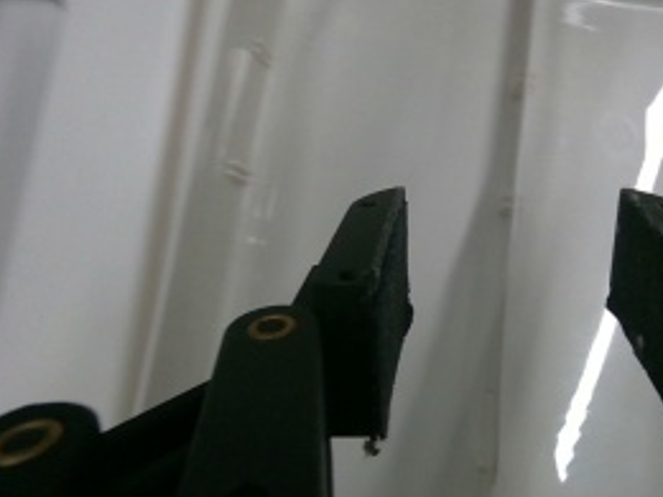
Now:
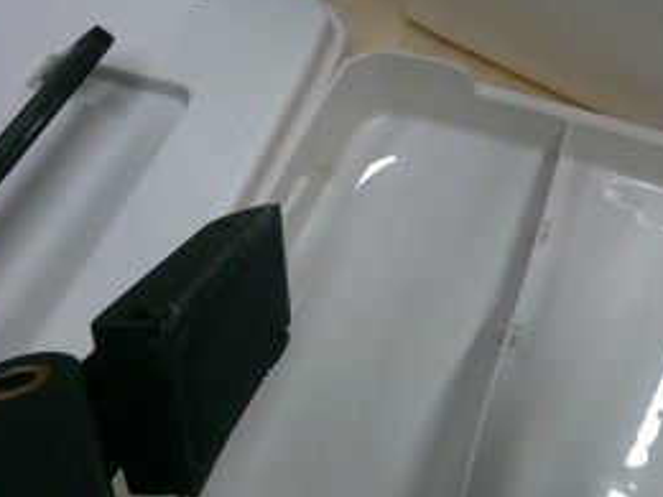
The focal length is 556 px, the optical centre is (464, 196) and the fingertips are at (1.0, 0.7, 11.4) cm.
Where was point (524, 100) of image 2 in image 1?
out of view
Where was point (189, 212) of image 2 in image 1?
[117, 145]
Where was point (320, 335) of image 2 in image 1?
[307, 241]
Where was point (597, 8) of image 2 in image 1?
out of view
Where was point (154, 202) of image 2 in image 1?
[69, 142]
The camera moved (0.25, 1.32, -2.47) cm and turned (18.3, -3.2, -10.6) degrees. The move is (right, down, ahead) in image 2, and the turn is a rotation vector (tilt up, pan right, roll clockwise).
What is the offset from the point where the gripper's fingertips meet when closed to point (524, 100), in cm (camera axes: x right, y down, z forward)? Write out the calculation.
In image 1: out of view, so can't triangulate
Depth ≈ 20.6 cm
Right of the camera = (x - centre x) · depth / focal length = (524 - 464) · 20.6 / 556 = 2.2 cm
Down from the camera = (y - centre y) · depth / focal length = (100 - 196) · 20.6 / 556 = -3.6 cm
From the fingertips = (right, down, depth) - fingertips = (2.2, -3.6, 20.6) - (1.0, 0.7, 11.4) = (1.2, -4.3, 9.2) cm
Between the fingers? no
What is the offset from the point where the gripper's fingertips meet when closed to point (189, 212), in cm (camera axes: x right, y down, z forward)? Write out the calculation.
In image 1: (117, 145)
Lens distortion: small
Corrected for the turn = (117, 145) rotated by (-18.3, 3.2, 10.6) degrees = (156, 263)
Parallax in y = 263 - 212 = 51 px
Pixels from centre = 263 - 196 = 67 px
Depth = (focal length · move down - pixels from centre · move ahead) / parallax = (556 · 1.32 - 67 · (-2.47)) / 51 = (733.92 - (-165.49)) / 51 = 899.41 / 51 = 17.6 cm
Right of the camera = (x - centre x) · depth / focal length = (189 - 464) · 17.6 / 556 = -8.7 cm
Down from the camera = (y - centre y) · depth / focal length = (212 - 196) · 17.6 / 556 = 0.5 cm
From the fingertips = (right, down, depth) - fingertips = (-8.7, 0.5, 17.6) - (1.0, 0.7, 11.4) = (-9.7, -0.2, 6.2) cm
Between the fingers? no
